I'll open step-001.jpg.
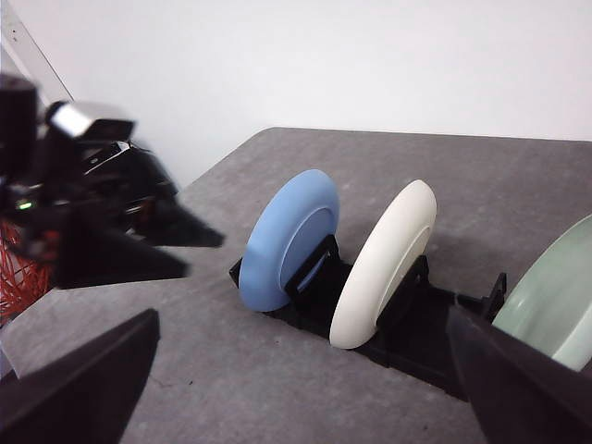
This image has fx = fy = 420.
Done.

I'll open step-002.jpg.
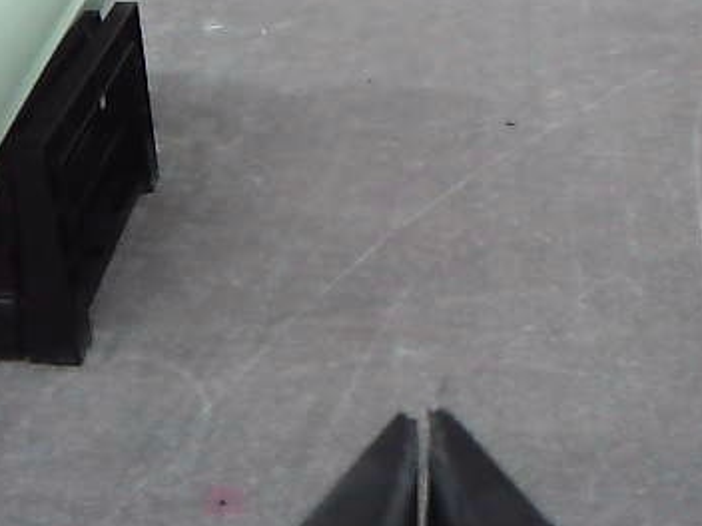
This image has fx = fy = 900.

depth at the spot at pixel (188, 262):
34.5 centimeters
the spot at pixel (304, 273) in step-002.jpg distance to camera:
34.1 centimeters
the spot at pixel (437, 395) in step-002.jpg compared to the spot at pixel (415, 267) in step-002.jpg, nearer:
the spot at pixel (437, 395) in step-002.jpg
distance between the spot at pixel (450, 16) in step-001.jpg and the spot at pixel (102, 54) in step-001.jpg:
124.4 centimeters
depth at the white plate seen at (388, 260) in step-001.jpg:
36.6 centimeters
